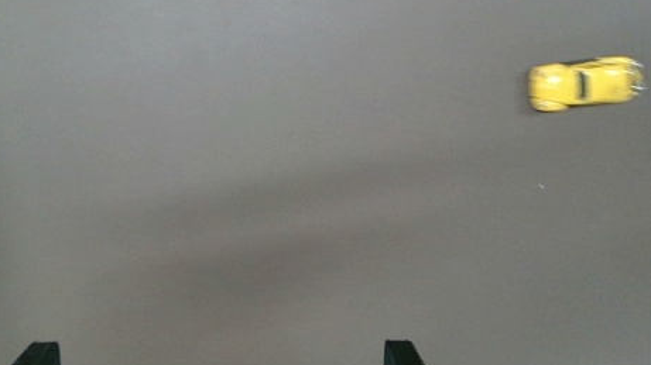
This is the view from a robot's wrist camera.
| object length the yellow beetle car | 12 centimeters. |
| gripper opening for the yellow beetle car | 4 centimeters. |
